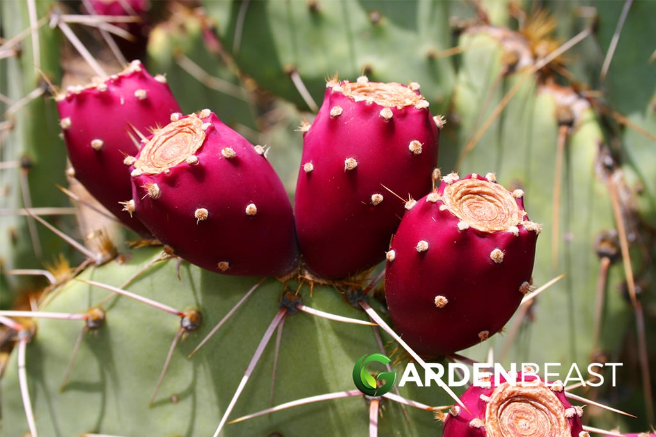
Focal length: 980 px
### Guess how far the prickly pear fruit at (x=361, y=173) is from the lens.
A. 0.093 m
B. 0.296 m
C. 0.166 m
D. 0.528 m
B. 0.296 m

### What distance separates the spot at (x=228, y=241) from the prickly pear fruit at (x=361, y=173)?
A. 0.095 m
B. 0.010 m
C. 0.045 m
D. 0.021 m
C. 0.045 m

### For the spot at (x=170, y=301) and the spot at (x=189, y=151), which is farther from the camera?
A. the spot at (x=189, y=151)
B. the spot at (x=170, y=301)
B. the spot at (x=170, y=301)

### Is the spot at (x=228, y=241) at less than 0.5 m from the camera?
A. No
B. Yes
B. Yes

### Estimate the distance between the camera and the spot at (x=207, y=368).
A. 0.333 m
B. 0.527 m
A. 0.333 m

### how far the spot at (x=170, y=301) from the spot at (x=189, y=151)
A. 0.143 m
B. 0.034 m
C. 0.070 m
C. 0.070 m

